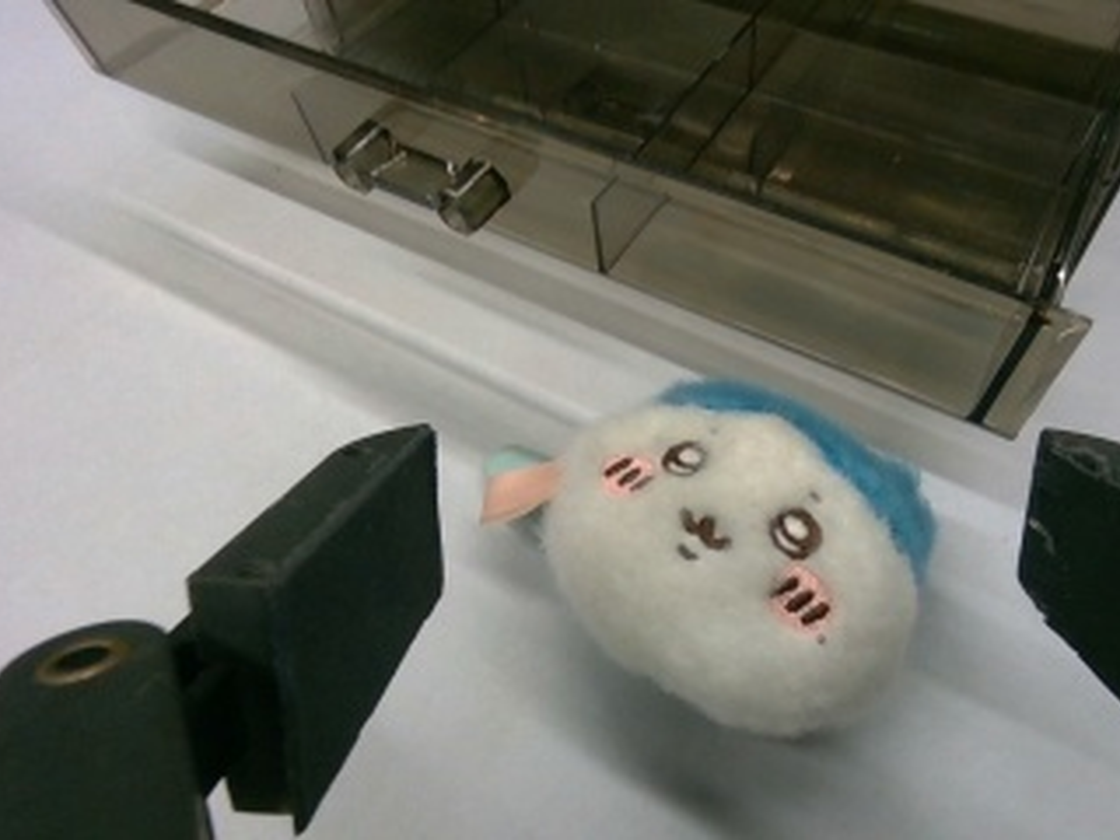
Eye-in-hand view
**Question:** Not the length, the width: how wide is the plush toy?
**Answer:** About 5.9 cm across.

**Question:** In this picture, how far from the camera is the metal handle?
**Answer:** It's 14.1 cm away.

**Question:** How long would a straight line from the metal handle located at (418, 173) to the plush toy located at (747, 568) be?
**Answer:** Roughly 9.4 cm.

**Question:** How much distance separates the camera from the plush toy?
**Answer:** It's 10.7 cm away.

